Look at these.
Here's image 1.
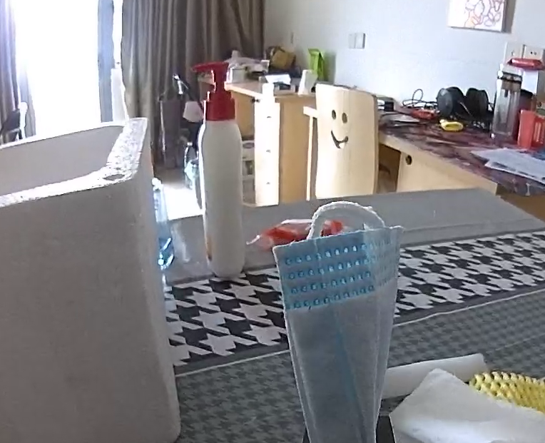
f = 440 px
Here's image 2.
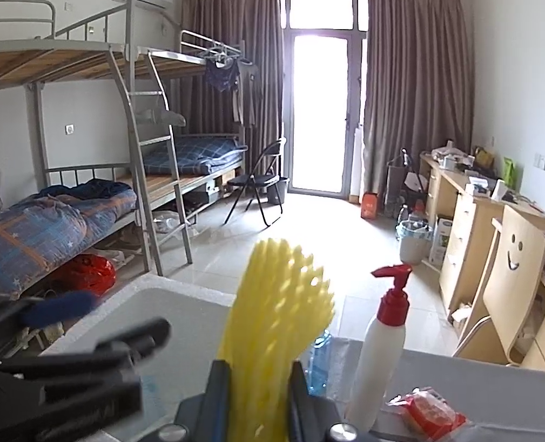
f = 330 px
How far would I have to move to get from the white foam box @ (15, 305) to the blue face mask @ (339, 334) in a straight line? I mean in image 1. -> Estimated: 165 mm.
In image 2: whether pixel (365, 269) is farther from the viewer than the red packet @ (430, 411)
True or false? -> true
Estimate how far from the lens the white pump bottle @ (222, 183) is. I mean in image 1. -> Roughly 386 mm from the viewpoint.
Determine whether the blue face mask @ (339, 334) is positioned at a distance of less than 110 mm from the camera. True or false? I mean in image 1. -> true
